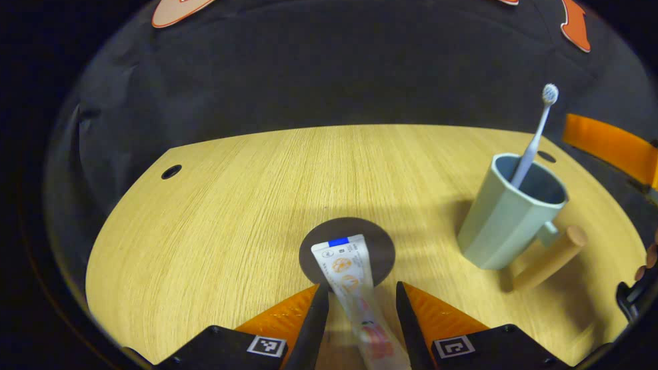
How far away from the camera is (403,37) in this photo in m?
0.271

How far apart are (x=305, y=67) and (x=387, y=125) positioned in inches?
8.63

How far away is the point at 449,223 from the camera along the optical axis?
0.227 metres

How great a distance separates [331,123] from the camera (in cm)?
45.4

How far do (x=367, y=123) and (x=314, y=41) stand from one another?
23.0 cm

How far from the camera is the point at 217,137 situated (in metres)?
0.511

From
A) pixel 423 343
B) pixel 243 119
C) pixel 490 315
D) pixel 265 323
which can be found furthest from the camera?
pixel 243 119

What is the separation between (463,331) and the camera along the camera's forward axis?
59 millimetres

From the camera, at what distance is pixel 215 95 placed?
0.417 metres

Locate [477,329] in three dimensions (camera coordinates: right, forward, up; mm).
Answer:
(64, 57, -75)

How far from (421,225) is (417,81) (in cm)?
30.2

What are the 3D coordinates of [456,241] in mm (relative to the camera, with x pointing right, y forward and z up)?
(146, 208, -75)

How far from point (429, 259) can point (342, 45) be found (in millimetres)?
414

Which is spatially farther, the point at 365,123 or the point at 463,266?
the point at 365,123

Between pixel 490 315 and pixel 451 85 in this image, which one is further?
pixel 451 85

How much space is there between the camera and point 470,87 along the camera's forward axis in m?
0.314

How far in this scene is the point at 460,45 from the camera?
0.253 m
